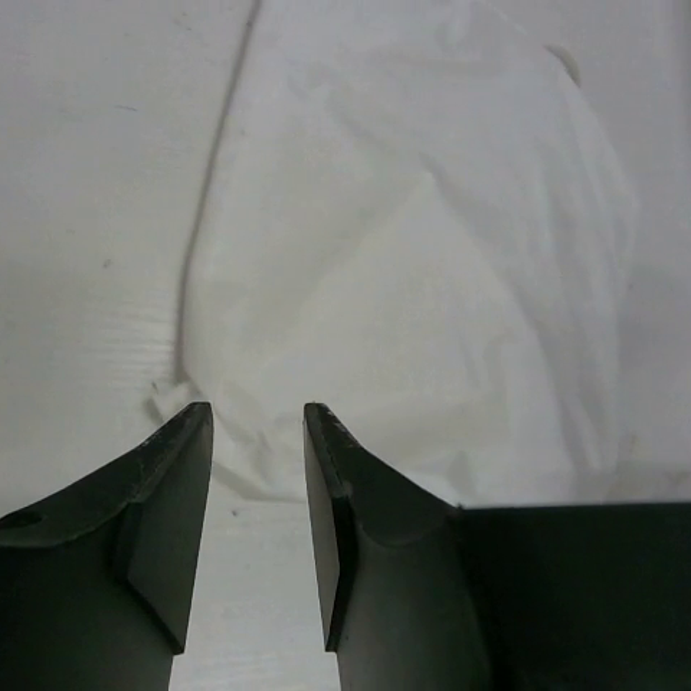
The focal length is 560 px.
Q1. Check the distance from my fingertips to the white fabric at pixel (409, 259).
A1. 23.0cm

